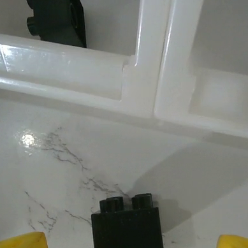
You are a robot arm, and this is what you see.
What is the forward (approach-axis) distance from the jaw tips to the black lego at x=126, y=231? Answer in millimetres. Roughly is fine. Number only.
Answer: 18
lateral delta fingertips to the black lego at x=126, y=231
Answer in millimetres. Roughly is fine. Number only. Positive means right.
Answer: -2
